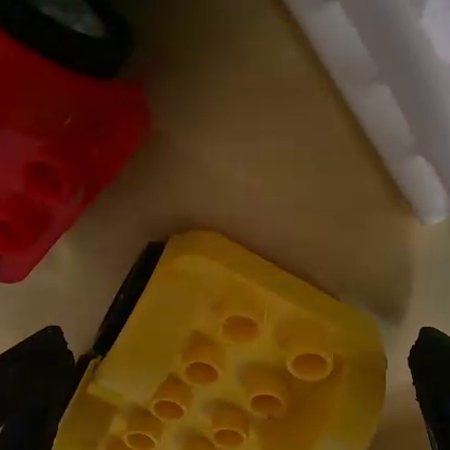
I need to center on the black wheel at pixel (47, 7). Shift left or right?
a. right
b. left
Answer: b
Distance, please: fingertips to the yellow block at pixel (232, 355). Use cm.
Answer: 0.2 cm.
